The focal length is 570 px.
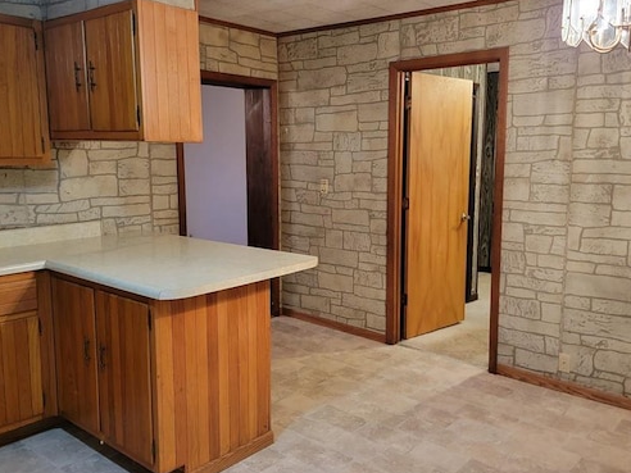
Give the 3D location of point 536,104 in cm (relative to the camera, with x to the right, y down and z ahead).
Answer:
(134, -80, 336)

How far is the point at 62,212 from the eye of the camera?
3.44m

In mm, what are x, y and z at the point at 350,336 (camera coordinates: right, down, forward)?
(285, 800, 4543)

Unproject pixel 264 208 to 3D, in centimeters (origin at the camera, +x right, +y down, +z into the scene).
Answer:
(-44, -25, 493)

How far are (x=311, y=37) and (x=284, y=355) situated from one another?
249cm

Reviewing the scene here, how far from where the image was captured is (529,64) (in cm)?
337

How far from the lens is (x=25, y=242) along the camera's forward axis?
3.26 metres

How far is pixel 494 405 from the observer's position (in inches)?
128

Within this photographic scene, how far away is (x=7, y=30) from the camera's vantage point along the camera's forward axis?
118 inches

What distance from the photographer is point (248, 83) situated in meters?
4.59

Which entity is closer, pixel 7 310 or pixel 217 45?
pixel 7 310

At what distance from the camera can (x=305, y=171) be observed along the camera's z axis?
4.73m

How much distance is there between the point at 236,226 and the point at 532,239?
121 inches

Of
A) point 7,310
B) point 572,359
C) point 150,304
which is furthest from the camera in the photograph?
point 572,359

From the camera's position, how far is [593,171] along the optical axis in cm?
315

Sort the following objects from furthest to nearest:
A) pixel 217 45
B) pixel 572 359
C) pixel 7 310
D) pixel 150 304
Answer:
pixel 217 45
pixel 572 359
pixel 7 310
pixel 150 304

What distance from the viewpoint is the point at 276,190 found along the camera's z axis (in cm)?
486

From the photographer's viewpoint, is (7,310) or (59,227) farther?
(59,227)

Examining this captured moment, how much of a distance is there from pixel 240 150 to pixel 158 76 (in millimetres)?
2681

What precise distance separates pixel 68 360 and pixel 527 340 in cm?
267

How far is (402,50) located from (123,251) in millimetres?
2354

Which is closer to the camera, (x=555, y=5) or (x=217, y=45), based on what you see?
(x=555, y=5)

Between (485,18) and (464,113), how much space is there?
116cm
